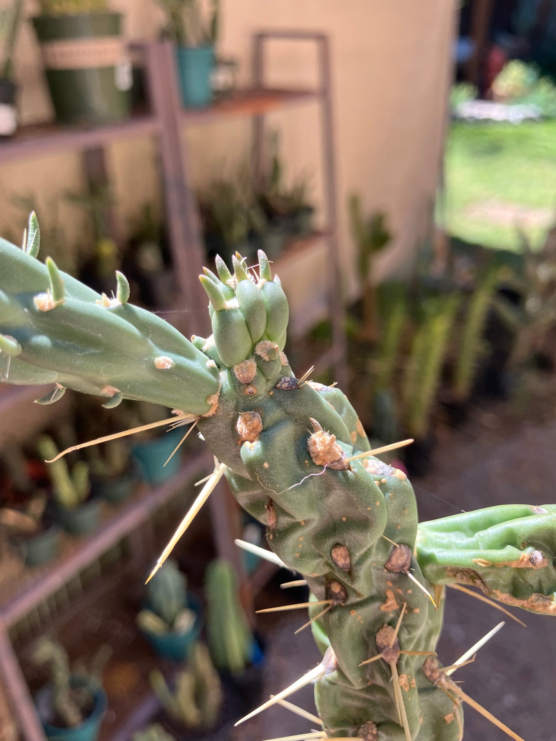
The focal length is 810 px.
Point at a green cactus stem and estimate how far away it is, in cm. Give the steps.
Position in the image: (427, 361)
Opposite edges: (412, 435), (442, 295)
Apparent size = sqrt((442 - 412)^2 + (435 - 295)^2) = 143 px
Actual size: about 35.6 cm
Distance from the camera = focal length * actual size / apparent size = 810 * 35.6 / 143 = 201.7 cm
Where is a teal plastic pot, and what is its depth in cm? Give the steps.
Position in the image: (86, 66)
Opposite edges: (68, 15), (104, 122)
Apparent size = sqrt((104 - 68)^2 + (122 - 15)^2) = 113 px
Actual size: about 17.8 cm
Distance from the camera = focal length * actual size / apparent size = 810 * 17.8 / 113 = 127.6 cm
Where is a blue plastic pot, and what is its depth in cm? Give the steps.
Position in the image: (177, 639)
Opposite edges: (158, 656), (202, 605)
Apparent size = sqrt((202 - 158)^2 + (656 - 605)^2) = 67 px
Actual size: about 13.1 cm
Distance from the camera = focal length * actual size / apparent size = 810 * 13.1 / 67 = 158.4 cm
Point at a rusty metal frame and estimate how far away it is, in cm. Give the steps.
Position in the image: (330, 178)
Opposite edges: (288, 30), (344, 385)
Apparent size = sqrt((344 - 288)^2 + (385 - 30)^2) = 359 px
Actual size: about 81.3 cm
Distance from the camera = focal length * actual size / apparent size = 810 * 81.3 / 359 = 183.4 cm
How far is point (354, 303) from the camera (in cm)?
242.1
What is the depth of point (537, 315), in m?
2.214
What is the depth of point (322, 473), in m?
0.765
